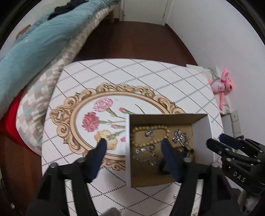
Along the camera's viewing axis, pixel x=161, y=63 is 0.321 m out.
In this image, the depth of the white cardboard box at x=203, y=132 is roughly 0.194 m.
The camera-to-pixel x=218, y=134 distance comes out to 0.241 m.
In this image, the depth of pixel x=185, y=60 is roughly 1.058 m.
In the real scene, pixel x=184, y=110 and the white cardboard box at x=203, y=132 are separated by 0.087 m, point to point.
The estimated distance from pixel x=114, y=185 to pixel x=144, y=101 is 0.215 m.
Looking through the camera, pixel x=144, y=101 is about 0.258 m away.
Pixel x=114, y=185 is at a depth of 0.178 m.
